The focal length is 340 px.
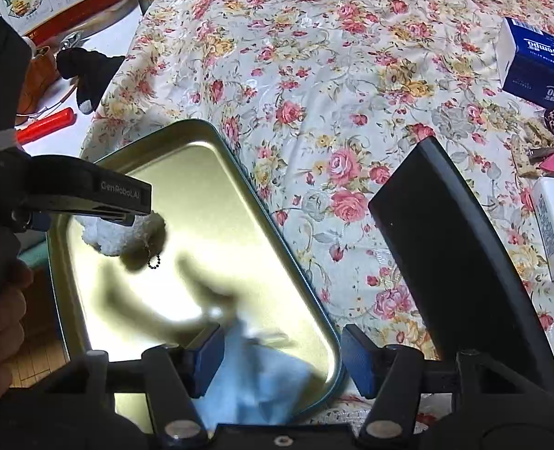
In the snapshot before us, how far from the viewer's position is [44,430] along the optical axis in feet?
0.148

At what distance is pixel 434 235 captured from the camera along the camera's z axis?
0.175m

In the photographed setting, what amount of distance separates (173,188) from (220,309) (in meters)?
0.134

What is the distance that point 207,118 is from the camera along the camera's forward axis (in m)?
0.367

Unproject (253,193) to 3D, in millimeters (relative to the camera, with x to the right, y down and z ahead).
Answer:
(-20, -27, 292)

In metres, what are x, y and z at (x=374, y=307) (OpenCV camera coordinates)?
(0.063, 0.053, 0.212)

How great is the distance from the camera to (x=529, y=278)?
18.5cm

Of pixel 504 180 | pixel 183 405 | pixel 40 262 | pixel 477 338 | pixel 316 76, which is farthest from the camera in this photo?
pixel 40 262

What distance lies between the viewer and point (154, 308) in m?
0.274

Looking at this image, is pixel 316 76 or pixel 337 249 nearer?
pixel 337 249

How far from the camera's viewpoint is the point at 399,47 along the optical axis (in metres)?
0.306

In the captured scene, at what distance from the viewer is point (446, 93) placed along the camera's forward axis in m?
0.270

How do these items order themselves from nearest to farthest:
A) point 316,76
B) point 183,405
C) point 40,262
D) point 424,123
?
point 183,405 < point 424,123 < point 316,76 < point 40,262

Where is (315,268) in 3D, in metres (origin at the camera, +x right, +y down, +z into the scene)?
(0.028, 0.031, 0.245)

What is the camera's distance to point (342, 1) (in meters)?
0.344

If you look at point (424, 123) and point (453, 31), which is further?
point (453, 31)

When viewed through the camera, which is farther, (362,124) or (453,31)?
(453,31)

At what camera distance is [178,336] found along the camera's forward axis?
0.261 metres

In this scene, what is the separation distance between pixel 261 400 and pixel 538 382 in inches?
7.38

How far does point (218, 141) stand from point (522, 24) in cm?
36.6

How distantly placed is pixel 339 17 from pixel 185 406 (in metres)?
0.391

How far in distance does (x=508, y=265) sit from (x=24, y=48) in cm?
24.3

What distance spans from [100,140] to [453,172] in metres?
0.338
